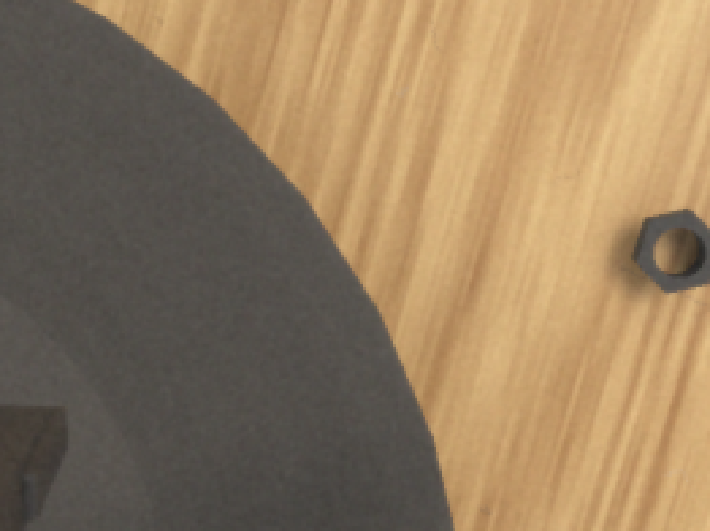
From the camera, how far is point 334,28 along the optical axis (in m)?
0.24

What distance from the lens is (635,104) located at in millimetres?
236

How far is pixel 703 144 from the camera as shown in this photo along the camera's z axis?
23.6 centimetres

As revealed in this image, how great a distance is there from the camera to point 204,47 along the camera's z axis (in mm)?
239

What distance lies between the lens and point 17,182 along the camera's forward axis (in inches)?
9.19

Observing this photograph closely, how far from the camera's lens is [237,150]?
0.22 meters

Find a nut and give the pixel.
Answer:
[703,261]

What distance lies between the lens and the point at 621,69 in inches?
9.26
